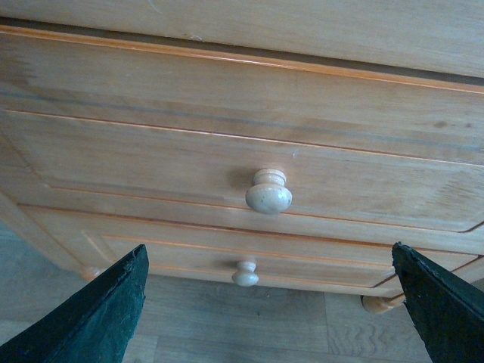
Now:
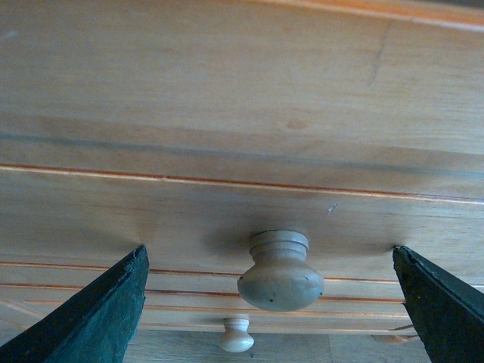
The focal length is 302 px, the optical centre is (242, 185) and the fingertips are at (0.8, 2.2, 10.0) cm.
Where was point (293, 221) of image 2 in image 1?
[275, 162]
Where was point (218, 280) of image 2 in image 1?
[234, 214]
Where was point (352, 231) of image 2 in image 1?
[309, 171]
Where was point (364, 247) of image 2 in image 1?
[319, 184]
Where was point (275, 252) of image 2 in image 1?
[266, 178]
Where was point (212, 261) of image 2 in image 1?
[231, 194]
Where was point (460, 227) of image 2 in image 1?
[367, 169]
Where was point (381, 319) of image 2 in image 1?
[356, 268]
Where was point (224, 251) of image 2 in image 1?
[239, 185]
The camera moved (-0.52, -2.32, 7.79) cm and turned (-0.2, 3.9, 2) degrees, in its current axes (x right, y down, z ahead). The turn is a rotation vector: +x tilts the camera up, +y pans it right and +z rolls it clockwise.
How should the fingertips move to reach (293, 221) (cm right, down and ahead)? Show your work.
Same point in image 1: (275, 162)
Lens distortion: small
With the camera's turn undone = (275, 162) rotated by (0.2, -3.9, -2) degrees = (253, 160)
Disparity in y = 160 - 221 = -61 px
Pixels from centre = 160 - 185 = -25 px
Depth = (focal length * move down - pixels from centre * move ahead) / disparity = (302 * (-2.32) - (-25) * 7.79) / (-61) = (-700.64 - (-194.75)) / (-61) = -505.89 / (-61) = 8.3 cm
Right of the camera = (x - centre x) * depth / focal length = (293 - 242) * 8.3 / 302 = 1.4 cm
Down from the camera = (y - centre y) * depth / focal length = (221 - 185) * 8.3 / 302 = 1.0 cm
From the fingertips = (right, down, depth) - fingertips = (1.4, 1.0, 8.3) - (0.8, 2.2, 10.0) = (0.6, -1.2, -1.7) cm
Is that point where the fingertips would close? no
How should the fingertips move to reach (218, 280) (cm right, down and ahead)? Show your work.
Same point in image 1: (234, 214)
Lens distortion: small
With the camera's turn undone = (234, 214) rotated by (0.2, -3.9, -2) degrees = (214, 214)
Disparity in y = 214 - 280 = -66 px
Pixels from centre = 214 - 185 = 29 px
Depth = (focal length * move down - pixels from centre * move ahead) / disparity = (302 * (-2.32) - 29 * 7.79) / (-66) = (-700.64 - 225.91) / (-66) = -926.55 / (-66) = 14.0 cm
Right of the camera = (x - centre x) * depth / focal length = (218 - 242) * 14.0 / 302 = -1.1 cm
Down from the camera = (y - centre y) * depth / focal length = (280 - 185) * 14.0 / 302 = 4.4 cm
From the fingertips = (right, down, depth) - fingertips = (-1.1, 4.4, 14.0) - (0.8, 2.2, 10.0) = (-1.9, 2.2, 4.0) cm
Is that point where the fingertips would close? no
